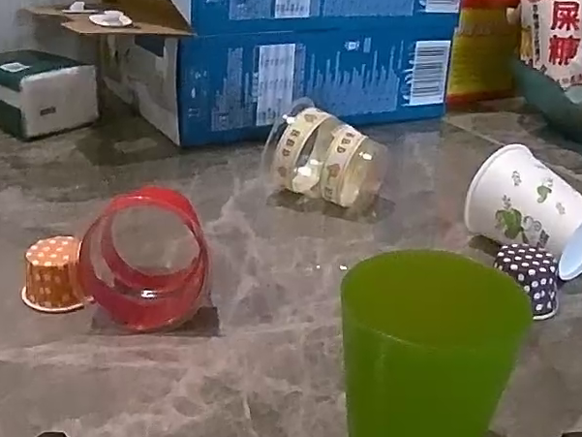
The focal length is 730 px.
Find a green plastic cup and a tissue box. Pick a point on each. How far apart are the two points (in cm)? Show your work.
Green plastic cup: pixel (433, 323), depth: about 28.2 cm
Tissue box: pixel (29, 95), depth: about 61.3 cm
Gap across the image: about 35.6 cm
Depth gap = 61.3 - 28.2 = 33.1 cm
Total distance = sqrt(gap across the image^2 + depth gap^2) = sqrt(35.6^2 + 33.1^2) = 48.6 cm
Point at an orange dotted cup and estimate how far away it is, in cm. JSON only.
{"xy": [50, 288], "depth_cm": 38.1}
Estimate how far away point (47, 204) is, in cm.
50.6
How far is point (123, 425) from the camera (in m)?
0.31
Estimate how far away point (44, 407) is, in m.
0.32
